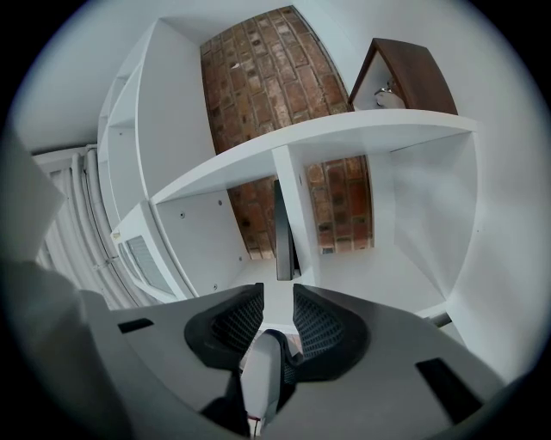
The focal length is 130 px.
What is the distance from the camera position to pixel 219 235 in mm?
329

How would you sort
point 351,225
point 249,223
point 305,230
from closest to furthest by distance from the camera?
point 305,230, point 351,225, point 249,223

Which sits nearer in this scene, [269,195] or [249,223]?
[269,195]

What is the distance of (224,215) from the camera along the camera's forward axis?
362 millimetres

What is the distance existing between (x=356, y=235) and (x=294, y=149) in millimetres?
398

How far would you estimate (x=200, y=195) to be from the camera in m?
0.285

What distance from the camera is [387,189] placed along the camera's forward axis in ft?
0.878

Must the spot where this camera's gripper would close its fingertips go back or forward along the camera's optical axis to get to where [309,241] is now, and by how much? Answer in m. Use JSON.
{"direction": "forward", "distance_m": 0.026}

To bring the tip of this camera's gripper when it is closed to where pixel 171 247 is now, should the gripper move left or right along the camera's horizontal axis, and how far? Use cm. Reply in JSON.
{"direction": "left", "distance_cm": 18.9}

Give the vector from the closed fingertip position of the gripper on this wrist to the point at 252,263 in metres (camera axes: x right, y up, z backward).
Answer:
(-0.073, -0.098, -0.312)

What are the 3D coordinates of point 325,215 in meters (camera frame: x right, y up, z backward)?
(0.163, 0.011, -0.413)

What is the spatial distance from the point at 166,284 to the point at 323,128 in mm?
430

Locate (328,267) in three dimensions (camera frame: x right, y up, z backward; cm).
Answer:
(13.3, -12.7, -30.9)

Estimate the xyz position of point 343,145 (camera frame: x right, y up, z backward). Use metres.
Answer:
(0.085, 0.093, -0.142)

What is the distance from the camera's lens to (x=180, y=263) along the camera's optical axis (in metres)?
0.211

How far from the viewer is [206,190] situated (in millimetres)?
255

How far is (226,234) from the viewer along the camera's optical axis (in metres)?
0.360

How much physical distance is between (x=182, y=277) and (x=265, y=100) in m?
0.552

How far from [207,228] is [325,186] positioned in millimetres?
356

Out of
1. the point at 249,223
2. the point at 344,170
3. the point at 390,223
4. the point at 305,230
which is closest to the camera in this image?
the point at 305,230

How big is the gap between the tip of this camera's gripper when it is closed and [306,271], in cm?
4.9

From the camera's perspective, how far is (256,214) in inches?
18.70

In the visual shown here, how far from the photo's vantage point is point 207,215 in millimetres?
301

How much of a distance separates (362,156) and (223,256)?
49.3 centimetres

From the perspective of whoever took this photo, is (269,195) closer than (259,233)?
Yes

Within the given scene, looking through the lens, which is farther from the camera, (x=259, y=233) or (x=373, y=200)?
(x=259, y=233)

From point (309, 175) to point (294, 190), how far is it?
0.305 m
